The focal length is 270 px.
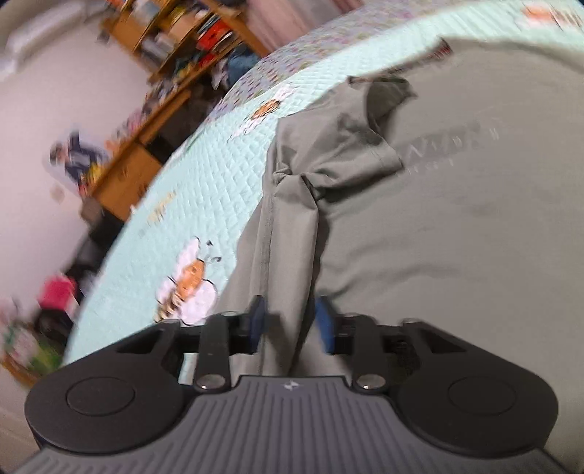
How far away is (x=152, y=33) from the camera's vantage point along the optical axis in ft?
5.276

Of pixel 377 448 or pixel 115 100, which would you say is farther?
pixel 115 100

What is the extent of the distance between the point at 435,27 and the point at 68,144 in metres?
2.144

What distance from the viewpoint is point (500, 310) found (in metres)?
0.087

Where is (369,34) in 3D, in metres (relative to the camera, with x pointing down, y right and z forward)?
(-0.470, 0.180, 0.486)

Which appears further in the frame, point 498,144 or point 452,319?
point 498,144

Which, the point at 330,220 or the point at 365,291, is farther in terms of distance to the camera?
the point at 330,220

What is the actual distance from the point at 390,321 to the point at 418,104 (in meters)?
0.187

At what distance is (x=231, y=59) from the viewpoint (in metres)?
1.753

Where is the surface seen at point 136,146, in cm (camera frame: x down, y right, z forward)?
(-53.3, -91.6, 135.5)

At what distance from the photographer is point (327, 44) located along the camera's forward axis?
0.642m

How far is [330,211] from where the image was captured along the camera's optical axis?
189mm

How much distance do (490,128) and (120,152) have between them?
161.3 cm

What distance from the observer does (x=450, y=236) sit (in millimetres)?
123

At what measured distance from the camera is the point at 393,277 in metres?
0.132

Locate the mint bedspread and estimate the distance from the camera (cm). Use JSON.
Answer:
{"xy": [204, 190], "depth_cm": 42.0}

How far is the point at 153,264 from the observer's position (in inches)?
14.98

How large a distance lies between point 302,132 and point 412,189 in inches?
4.50
